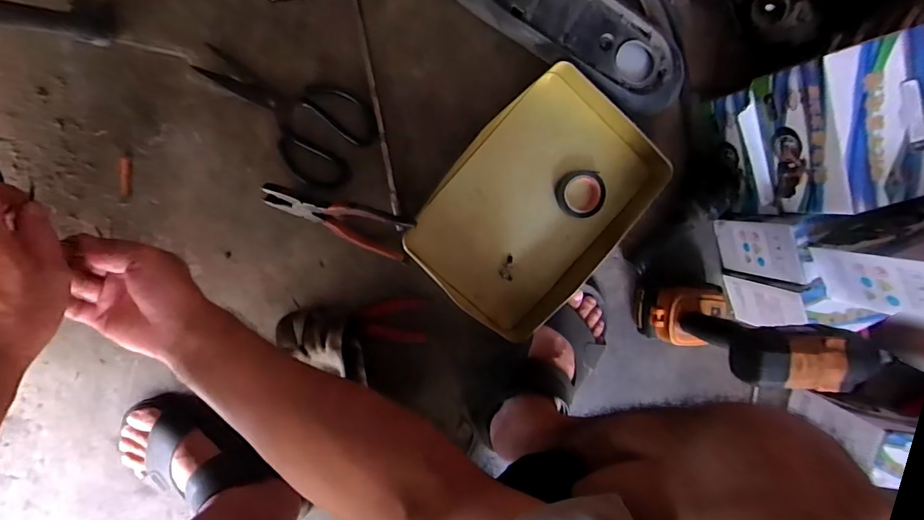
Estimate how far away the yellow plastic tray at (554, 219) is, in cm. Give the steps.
Edges: (623, 112), (449, 297)
Physical size across the view ≈ 32.8 cm
Size in the image = sqrt((623 - 449)^2 + (297 - 112)^2) = 254 px
Focal length ≈ 470 px
Depth = focal length * physical size / size in the image = 470 * 32.8 / 254 = 60.7 cm
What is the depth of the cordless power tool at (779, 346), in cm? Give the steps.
Edges: (637, 295), (880, 370)
Physical size across the view ≈ 29.2 cm
Size in the image = sqrt((880 - 637)^2 + (370 - 295)^2) = 254 px
Depth = focal length * physical size / size in the image = 470 * 29.2 / 254 = 54.0 cm
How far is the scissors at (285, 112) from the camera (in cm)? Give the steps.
Edges: (191, 64), (345, 184)
Physical size across the view ≈ 23.8 cm
Size in the image = sqrt((345 - 191)^2 + (184 - 64)^2) = 195 px
Depth = focal length * physical size / size in the image = 470 * 23.8 / 195 = 57.4 cm
